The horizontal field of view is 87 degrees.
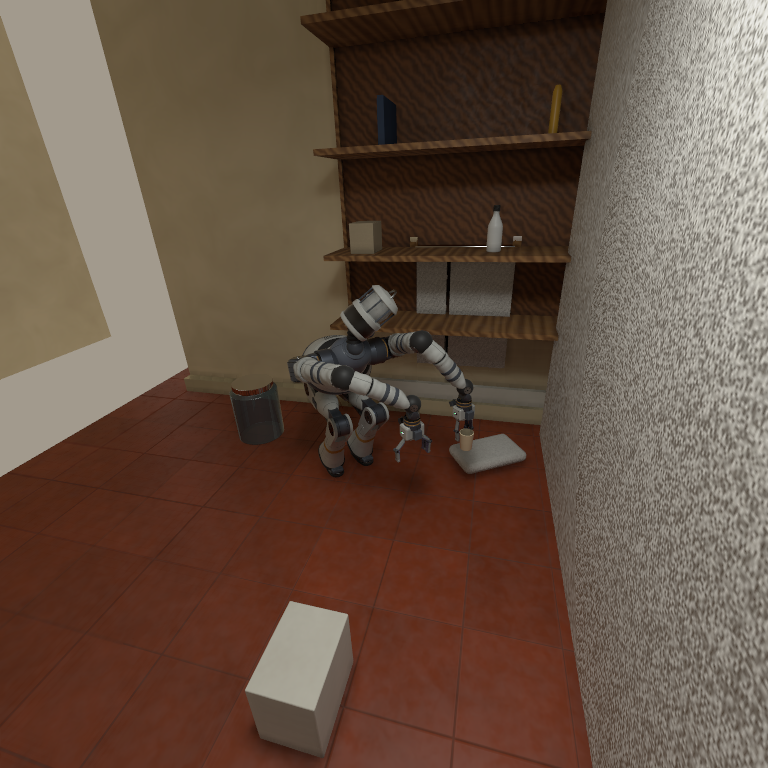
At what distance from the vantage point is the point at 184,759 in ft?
3.34

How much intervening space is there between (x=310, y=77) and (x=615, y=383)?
6.587 feet

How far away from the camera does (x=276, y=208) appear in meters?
2.28

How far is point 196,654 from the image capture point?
4.103 ft

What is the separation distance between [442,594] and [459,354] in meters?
1.29

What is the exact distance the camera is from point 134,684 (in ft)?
3.87

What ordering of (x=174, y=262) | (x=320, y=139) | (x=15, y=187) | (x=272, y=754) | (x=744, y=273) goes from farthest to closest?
(x=15, y=187) → (x=174, y=262) → (x=320, y=139) → (x=272, y=754) → (x=744, y=273)

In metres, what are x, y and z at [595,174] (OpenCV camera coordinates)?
(0.727, -0.720, 1.384)

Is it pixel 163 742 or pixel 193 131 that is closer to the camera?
pixel 163 742

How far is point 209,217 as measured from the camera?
2406mm

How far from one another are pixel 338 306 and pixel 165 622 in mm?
1738

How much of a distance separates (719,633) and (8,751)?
1630mm

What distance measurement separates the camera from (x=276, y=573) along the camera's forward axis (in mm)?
1507

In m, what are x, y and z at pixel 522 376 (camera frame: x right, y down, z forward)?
(0.806, -0.044, 2.344)

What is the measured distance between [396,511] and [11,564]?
60.76 inches

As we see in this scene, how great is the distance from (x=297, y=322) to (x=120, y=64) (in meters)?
1.63

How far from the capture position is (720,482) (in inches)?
21.12

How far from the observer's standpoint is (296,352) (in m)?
2.66

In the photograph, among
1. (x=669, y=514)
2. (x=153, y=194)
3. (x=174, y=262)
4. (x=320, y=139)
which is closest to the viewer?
(x=669, y=514)

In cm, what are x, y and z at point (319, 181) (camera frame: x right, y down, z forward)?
(-34.6, -108.7, 216.0)

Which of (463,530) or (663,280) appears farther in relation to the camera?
(463,530)

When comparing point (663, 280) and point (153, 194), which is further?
point (153, 194)

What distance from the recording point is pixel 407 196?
204.6 cm
